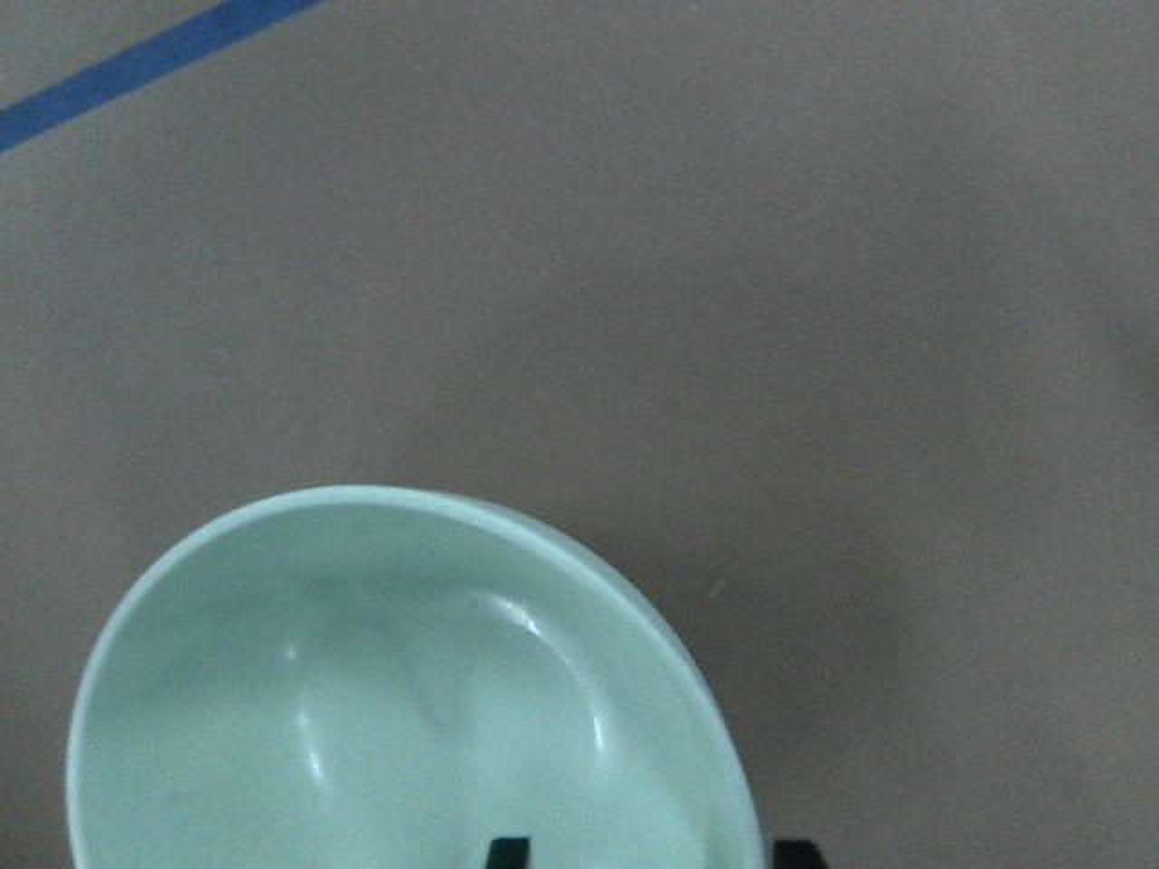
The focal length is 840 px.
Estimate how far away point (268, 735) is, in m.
0.19
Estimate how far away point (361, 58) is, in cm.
19.4
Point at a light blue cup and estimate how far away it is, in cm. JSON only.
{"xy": [355, 678], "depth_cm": 19.1}
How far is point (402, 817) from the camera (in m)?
0.19
